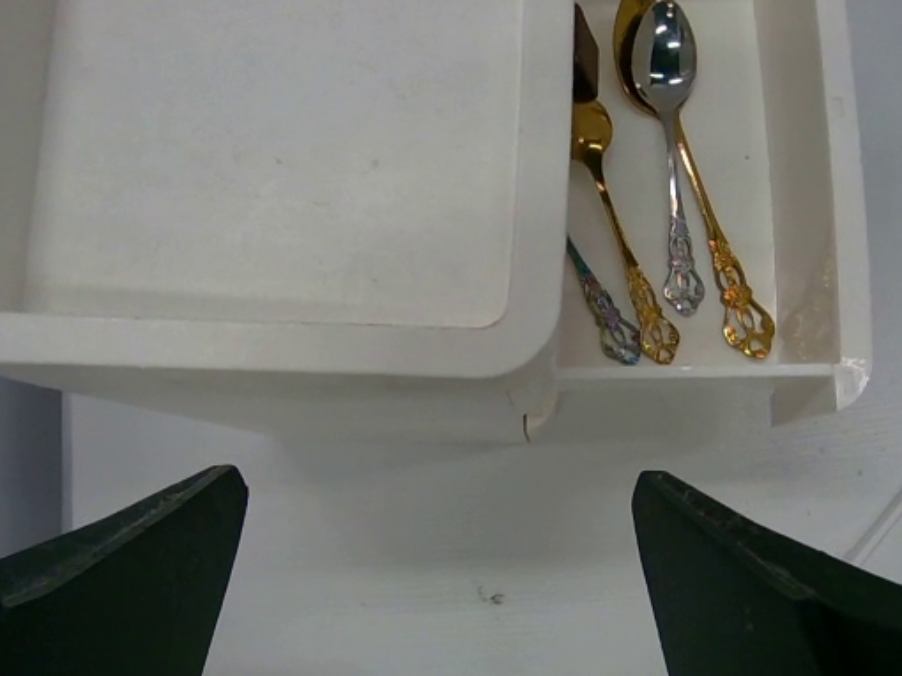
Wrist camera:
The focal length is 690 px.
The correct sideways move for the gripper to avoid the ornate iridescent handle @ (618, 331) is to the left.
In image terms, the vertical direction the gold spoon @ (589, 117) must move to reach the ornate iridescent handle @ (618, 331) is down.
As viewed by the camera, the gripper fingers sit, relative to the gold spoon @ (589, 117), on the left.
